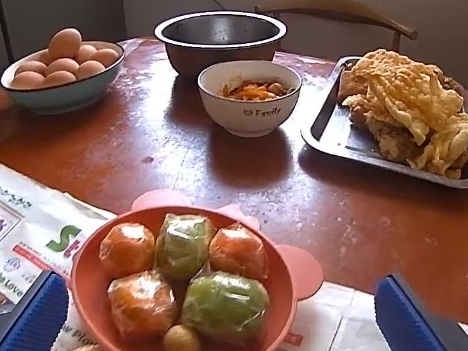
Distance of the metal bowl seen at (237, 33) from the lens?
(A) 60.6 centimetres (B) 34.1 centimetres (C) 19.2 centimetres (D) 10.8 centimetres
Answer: A
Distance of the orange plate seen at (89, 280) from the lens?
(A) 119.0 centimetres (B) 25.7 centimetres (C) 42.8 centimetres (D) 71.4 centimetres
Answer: B
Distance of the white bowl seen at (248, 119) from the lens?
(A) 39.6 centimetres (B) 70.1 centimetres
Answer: A
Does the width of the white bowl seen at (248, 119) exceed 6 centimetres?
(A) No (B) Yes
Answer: B
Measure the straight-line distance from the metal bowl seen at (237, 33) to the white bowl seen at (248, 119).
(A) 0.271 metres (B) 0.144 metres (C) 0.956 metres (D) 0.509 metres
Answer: A
